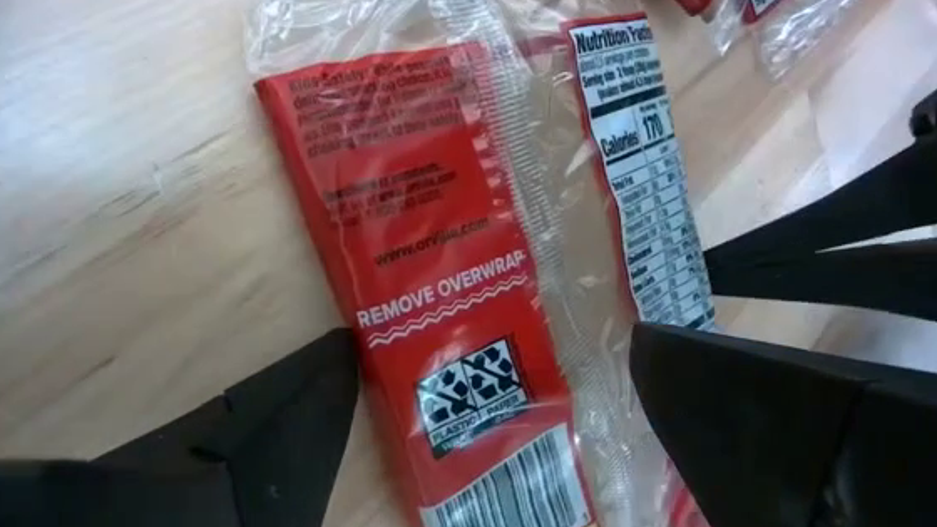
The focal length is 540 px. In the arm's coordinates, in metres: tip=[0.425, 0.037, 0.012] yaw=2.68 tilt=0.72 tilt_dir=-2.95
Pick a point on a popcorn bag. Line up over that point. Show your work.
Popcorn bag: at (474, 268)
Spot straight below the gripper: (488, 350)
Offset right in the picture: about -0.006 m
Offset up in the picture: about 0.016 m
Picture right, in the arm's axes = (cos(yaw), sin(yaw)) = (cos(2.68), sin(2.68)) = (-0.895, 0.445)
Picture up, in the arm's axes = (-sin(yaw), cos(yaw)) = (-0.445, -0.895)
Move = offset right * picture right + offset up * picture up = -0.006 * (-0.895, 0.445) + 0.016 * (-0.445, -0.895) = (-0.002, -0.017) m
Target = tip + move = (0.425, 0.037) + (-0.002, -0.017) = (0.423, 0.020) m
Distance to move = sqrt((-0.002)^2 + (-0.017)^2) = 0.017 m
Lined up already (within 0.02 m)? 0.017 < 0.02, so yes
